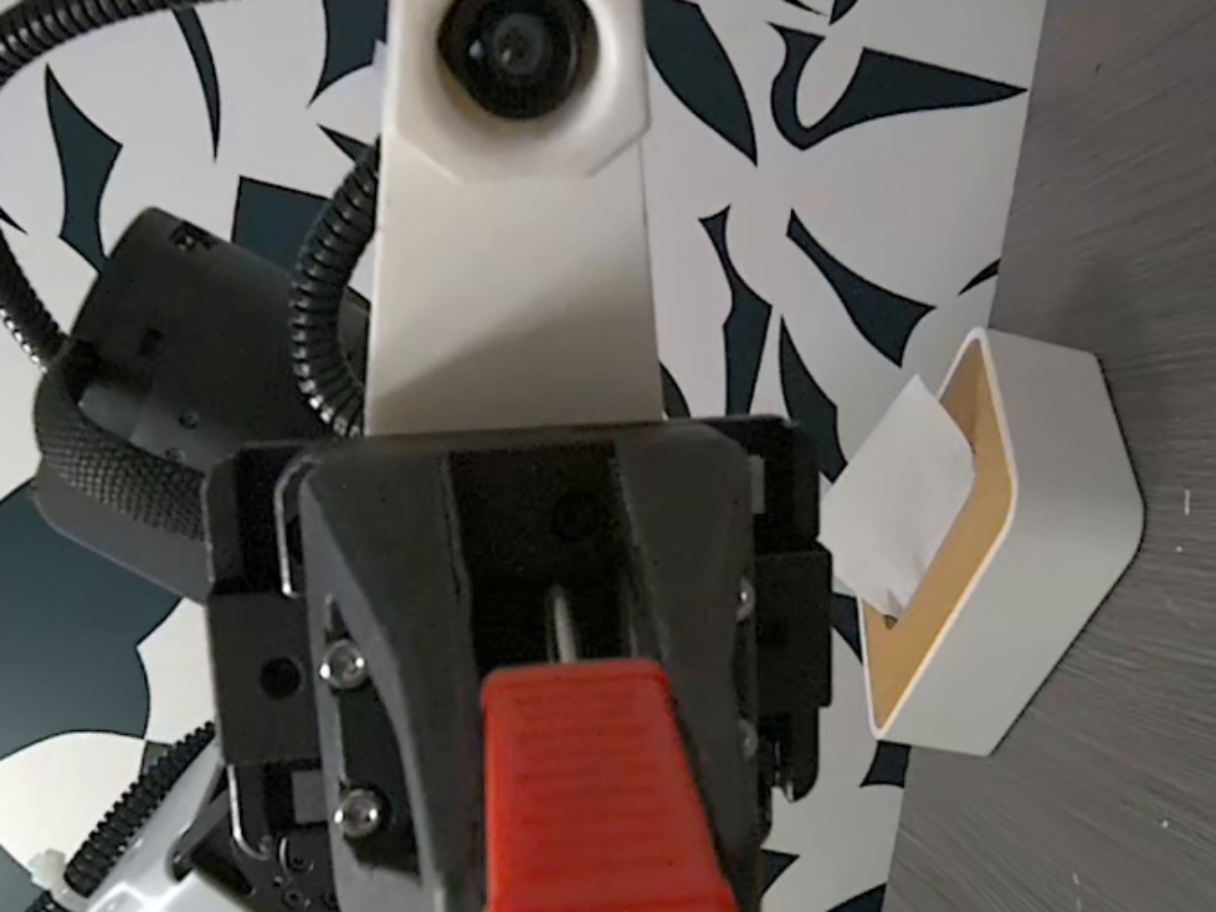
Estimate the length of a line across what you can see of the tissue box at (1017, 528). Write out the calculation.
Real span: about 19.5 cm
Edge pixels: (939, 747), (1082, 352)
Apparent span = sqrt((1082 - 939)^2 + (747 - 352)^2) = 420 px
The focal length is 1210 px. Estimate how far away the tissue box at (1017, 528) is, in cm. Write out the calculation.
Depth = focal length * real span / apparent span = 1210 * 19.5 / 420 = 56.2 cm
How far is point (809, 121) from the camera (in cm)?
78.8
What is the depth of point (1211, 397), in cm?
48.5
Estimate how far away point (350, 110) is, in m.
0.75
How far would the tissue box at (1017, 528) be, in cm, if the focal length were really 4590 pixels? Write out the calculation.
Depth = focal length * real span / apparent span = 4590 * 19.5 / 420 = 213.1 cm
